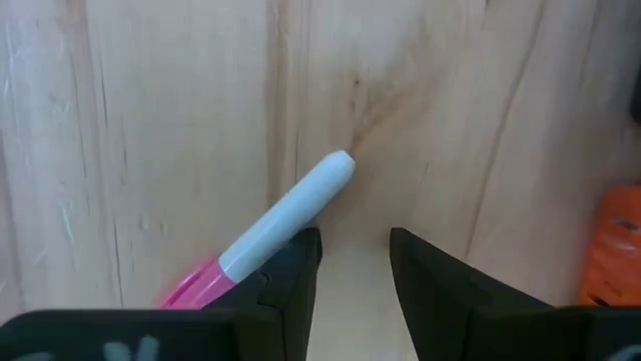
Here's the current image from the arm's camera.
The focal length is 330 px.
[INFO] the pink-capped marker at (214, 279) lateral displacement: 4.1 centimetres left
